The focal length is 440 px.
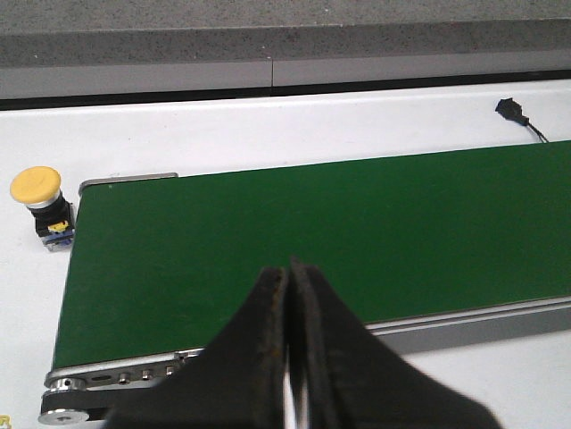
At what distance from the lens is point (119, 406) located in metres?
0.265

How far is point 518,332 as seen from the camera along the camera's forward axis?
0.361m

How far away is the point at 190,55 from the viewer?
499 millimetres

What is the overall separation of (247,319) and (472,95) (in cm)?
57.0

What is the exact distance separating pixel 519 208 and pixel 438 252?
89 millimetres

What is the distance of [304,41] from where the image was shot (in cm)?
50.2

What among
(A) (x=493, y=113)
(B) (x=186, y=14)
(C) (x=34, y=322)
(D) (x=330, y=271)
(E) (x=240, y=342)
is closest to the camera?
(E) (x=240, y=342)

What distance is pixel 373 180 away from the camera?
37.9cm

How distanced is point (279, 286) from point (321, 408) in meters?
0.039

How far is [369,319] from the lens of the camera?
299mm

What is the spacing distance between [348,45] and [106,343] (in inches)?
15.78

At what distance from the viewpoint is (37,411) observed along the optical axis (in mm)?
317

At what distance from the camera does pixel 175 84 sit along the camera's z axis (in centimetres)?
53.6

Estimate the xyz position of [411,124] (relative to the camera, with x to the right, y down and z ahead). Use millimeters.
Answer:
(153, -85, 534)

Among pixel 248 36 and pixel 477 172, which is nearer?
pixel 477 172

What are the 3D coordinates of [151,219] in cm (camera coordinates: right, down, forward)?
(-10.6, 1.9, 34.4)

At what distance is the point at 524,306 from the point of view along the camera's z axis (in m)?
0.312

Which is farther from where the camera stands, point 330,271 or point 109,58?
point 109,58

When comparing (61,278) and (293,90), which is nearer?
(61,278)

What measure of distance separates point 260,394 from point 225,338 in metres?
0.020

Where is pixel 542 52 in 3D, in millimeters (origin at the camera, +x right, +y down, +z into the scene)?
(327, -181, 563)

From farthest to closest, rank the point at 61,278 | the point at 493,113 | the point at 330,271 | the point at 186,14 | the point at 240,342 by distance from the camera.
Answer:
the point at 493,113 > the point at 186,14 > the point at 61,278 > the point at 330,271 > the point at 240,342

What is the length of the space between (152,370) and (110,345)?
3.1cm
